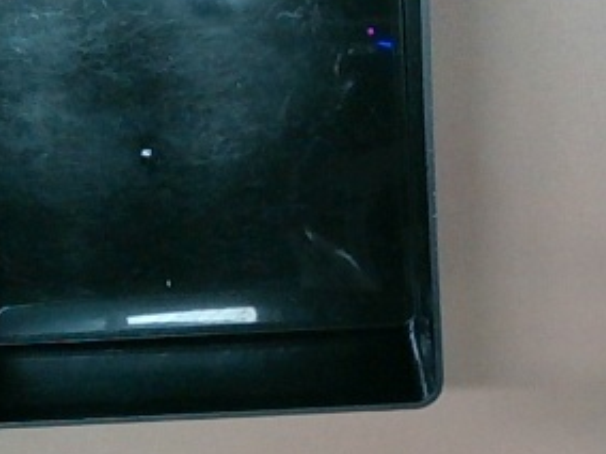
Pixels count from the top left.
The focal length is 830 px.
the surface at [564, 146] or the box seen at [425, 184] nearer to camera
The box seen at [425, 184]
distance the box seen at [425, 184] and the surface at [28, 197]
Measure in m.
0.248 m
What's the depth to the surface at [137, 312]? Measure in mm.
524 mm
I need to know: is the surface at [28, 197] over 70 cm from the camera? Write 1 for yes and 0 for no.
0
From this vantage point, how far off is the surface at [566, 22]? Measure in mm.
458 mm
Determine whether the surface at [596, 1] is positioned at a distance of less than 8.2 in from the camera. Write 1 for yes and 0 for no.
0
